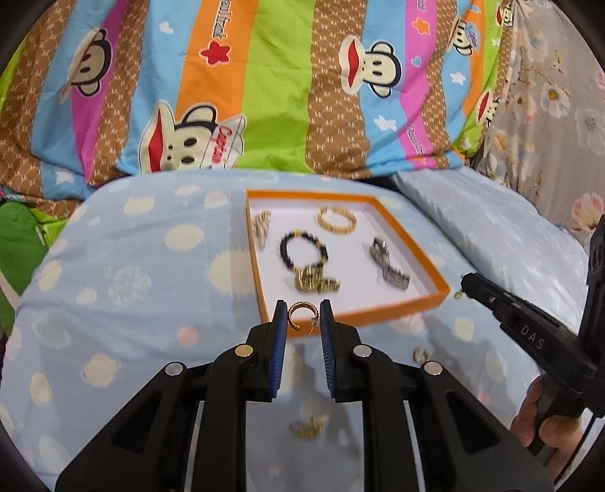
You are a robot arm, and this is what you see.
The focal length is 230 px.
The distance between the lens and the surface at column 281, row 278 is 23.7 centimetres.
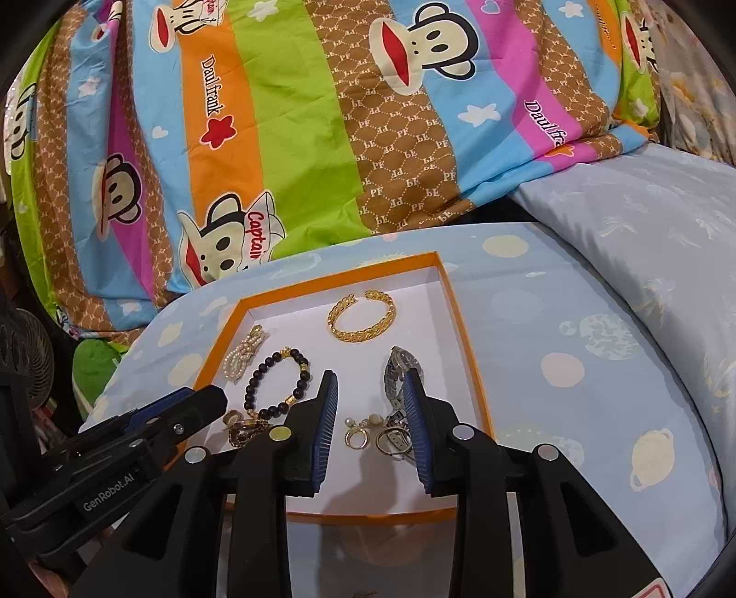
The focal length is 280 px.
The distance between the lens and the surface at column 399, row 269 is 25.8 centimetres.
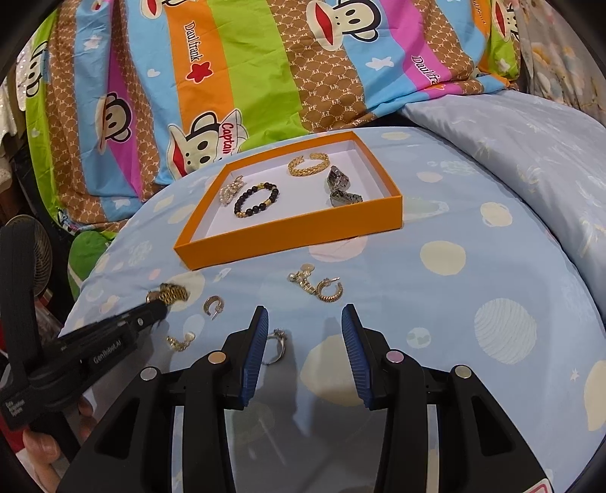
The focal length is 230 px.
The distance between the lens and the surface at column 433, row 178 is 22.7 centimetres.
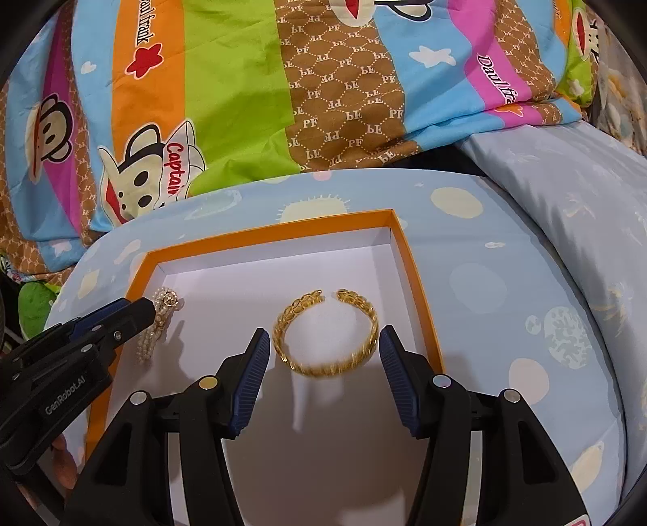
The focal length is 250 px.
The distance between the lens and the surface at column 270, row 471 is 9.6 centimetres.
